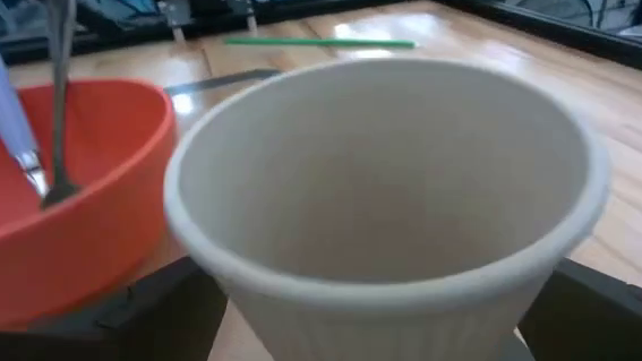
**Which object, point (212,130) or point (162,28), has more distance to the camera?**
point (162,28)

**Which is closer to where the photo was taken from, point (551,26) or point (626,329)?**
point (626,329)

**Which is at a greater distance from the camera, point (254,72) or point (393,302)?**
point (254,72)

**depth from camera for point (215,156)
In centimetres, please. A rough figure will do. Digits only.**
9

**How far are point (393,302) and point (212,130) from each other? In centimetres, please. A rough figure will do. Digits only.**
6

